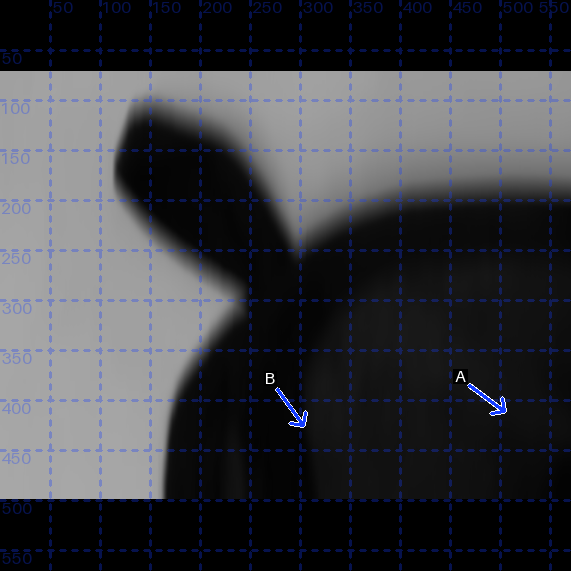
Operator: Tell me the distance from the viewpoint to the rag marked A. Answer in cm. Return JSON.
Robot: {"value_cm": 12}
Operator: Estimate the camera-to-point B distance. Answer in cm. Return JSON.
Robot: {"value_cm": 12}
